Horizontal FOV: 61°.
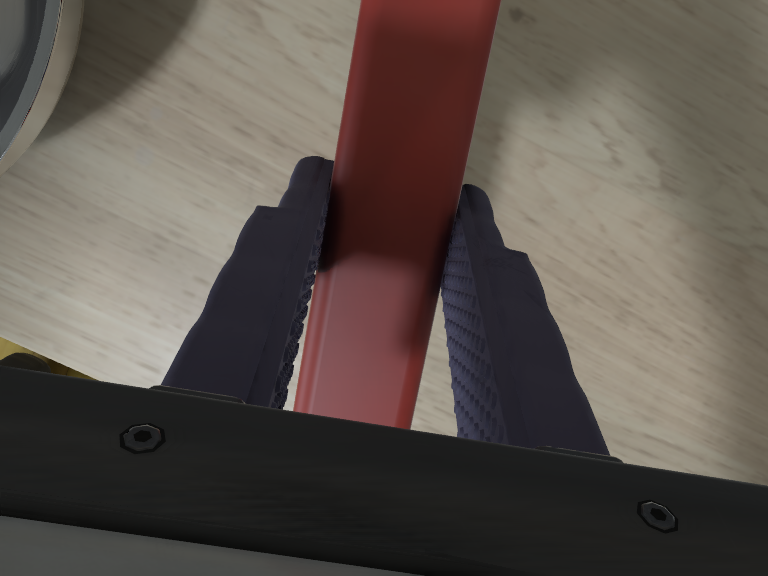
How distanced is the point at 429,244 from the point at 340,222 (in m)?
0.025

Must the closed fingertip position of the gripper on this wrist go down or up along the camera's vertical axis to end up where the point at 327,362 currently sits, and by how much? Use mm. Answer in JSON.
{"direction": "down", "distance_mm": 47}

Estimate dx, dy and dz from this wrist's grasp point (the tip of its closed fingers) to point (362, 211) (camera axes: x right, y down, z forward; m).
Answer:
(-0.007, 0.005, -0.029)

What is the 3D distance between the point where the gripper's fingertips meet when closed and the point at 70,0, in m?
0.152

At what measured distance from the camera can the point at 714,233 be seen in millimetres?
369

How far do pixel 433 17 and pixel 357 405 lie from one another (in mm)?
107

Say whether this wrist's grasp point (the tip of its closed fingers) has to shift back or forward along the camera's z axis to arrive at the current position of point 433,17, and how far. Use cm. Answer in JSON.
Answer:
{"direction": "back", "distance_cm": 4.0}

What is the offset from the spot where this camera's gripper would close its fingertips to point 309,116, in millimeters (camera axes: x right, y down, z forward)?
(-41, -66, 145)

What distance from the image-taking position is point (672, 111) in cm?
35.6

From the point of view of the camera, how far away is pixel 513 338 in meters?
0.124

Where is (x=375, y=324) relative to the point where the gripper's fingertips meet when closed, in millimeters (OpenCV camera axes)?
(-4, 36, -22)

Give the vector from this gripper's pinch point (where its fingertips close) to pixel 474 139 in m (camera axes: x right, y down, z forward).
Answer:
(0.048, -0.055, 0.149)

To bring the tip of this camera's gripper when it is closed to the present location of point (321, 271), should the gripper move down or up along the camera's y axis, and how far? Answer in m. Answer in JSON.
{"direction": "down", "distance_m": 0.021}

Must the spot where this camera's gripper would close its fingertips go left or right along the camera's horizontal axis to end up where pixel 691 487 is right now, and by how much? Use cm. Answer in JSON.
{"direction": "right", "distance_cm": 3.7}

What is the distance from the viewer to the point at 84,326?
37.0 centimetres

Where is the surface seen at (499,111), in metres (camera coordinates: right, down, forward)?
(0.062, -0.095, 0.353)

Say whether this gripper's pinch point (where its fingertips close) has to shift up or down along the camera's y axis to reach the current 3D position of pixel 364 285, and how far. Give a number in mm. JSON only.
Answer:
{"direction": "down", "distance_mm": 25}

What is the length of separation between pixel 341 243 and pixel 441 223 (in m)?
0.028

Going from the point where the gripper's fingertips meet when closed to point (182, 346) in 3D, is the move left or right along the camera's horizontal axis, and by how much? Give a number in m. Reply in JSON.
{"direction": "left", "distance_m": 0.033}

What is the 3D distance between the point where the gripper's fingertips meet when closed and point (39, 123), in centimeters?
16.0
